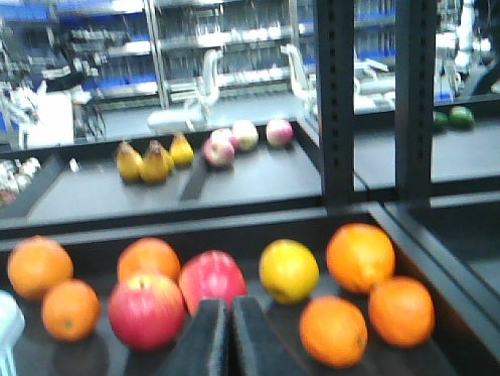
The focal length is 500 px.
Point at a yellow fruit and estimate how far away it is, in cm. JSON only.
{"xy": [288, 268], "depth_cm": 67.7}
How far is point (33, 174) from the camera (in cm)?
131.6
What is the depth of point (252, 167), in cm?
133.7
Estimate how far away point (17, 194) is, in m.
1.200
